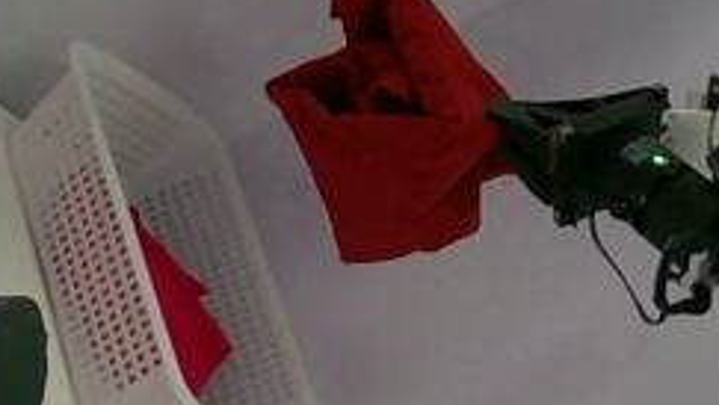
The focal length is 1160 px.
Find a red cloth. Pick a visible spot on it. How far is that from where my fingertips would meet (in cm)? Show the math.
Where the fingertips would meet: at (379, 321), depth ≈ 14.9 cm
Red cloth: at (386, 113), depth ≈ 81.0 cm
Ahead = object depth − fingertip depth = 81.0 − 14.9 = 66.1 cm
Right of the fingertips ≈ -2.0 cm
Down from the fingertips ≈ -7.0 cm
Straight-line distance = √(ahead² + right² + down²) = √(66.1² + (-2.0)² + (-7.0)²) = 66.5 cm
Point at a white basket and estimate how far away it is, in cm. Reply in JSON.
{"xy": [122, 362], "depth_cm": 88.2}
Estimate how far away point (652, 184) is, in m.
0.74
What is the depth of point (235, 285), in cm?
112.5
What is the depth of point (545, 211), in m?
1.08
